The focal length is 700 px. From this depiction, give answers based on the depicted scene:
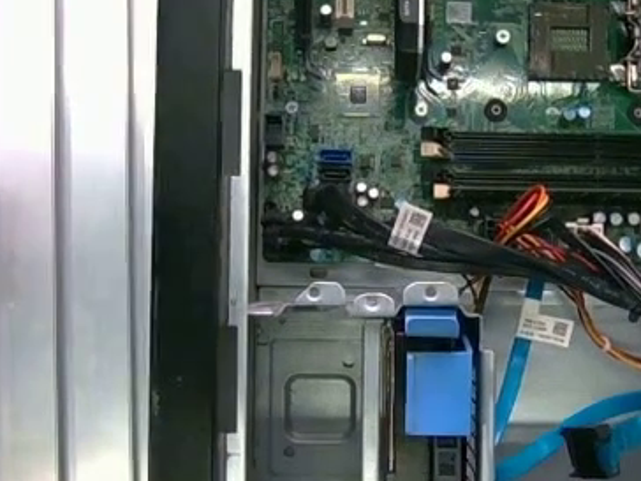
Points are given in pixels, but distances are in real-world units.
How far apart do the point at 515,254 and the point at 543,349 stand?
0.349ft

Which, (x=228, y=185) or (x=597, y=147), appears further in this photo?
(x=597, y=147)

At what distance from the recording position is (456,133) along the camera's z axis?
13.87 inches

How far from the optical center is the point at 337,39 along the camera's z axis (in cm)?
36.8

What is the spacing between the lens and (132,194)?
1.282ft

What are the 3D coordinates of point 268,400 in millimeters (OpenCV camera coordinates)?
(-27, 85, 373)

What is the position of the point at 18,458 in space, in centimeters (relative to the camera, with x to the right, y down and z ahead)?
(-16.2, 11.8, 38.8)

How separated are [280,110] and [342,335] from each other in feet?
0.399

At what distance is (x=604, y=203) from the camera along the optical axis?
13.63 inches

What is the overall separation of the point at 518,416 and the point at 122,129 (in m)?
0.265

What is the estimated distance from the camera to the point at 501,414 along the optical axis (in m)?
0.302

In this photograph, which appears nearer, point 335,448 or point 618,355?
point 618,355

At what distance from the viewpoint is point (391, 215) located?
0.359 m

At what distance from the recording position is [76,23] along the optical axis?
39.9 centimetres

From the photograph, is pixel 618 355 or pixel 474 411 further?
pixel 618 355

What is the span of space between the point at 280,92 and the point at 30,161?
14.3 cm

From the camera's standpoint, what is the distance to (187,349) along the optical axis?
0.205 meters

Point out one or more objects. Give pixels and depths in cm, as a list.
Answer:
- disk (430, 400): 21.6 cm
